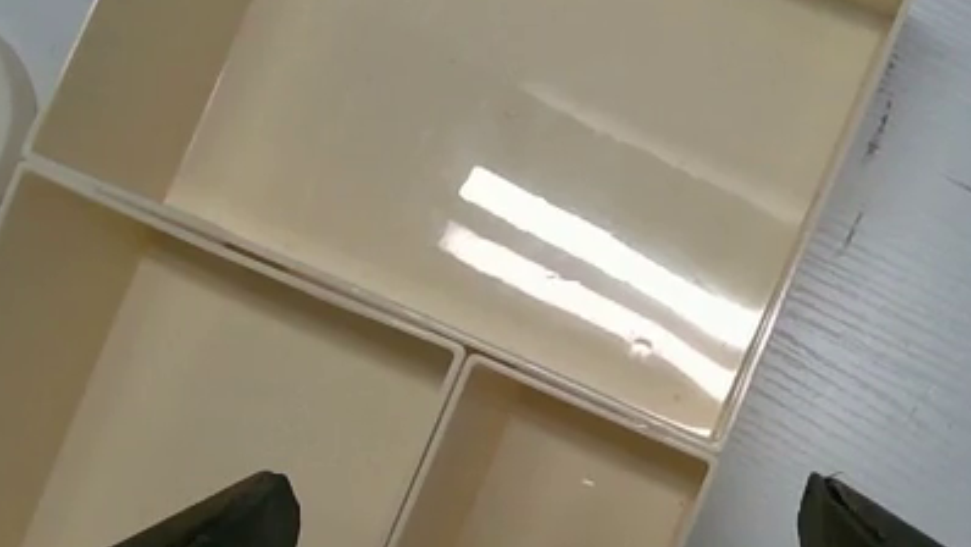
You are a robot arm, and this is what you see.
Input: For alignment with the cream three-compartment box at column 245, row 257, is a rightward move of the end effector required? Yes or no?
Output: no
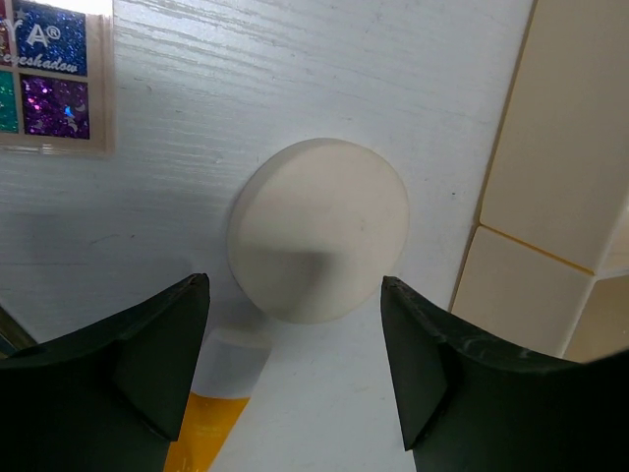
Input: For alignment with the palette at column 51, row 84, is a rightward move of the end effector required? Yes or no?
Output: no
